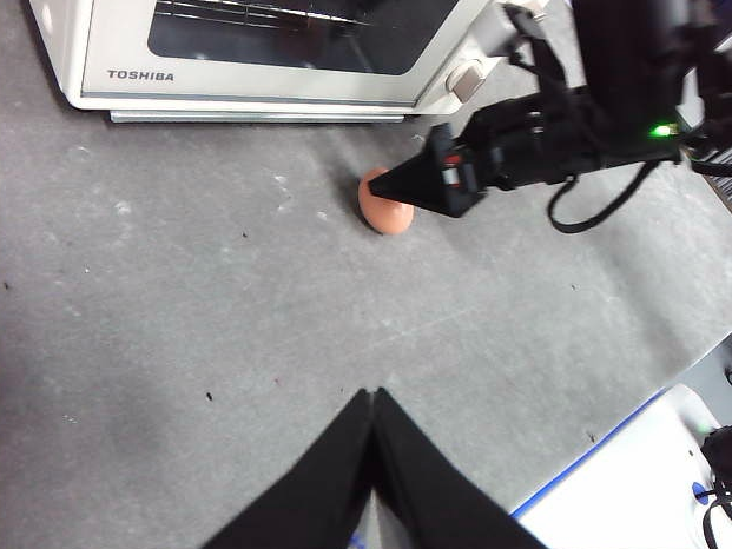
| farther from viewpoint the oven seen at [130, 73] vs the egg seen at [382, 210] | the egg |
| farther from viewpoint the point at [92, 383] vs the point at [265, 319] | the point at [265, 319] |
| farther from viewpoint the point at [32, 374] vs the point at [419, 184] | the point at [419, 184] |
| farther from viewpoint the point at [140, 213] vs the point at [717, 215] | the point at [717, 215] |
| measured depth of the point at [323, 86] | 0.43 m |
